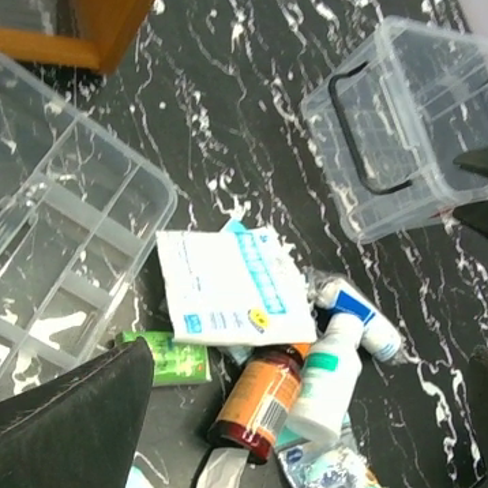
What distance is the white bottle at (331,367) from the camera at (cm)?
Around 40 centimetres
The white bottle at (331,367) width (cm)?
Around 4 centimetres
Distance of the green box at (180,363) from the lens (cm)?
Around 35 centimetres
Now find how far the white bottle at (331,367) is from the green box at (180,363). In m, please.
Around 0.11 metres
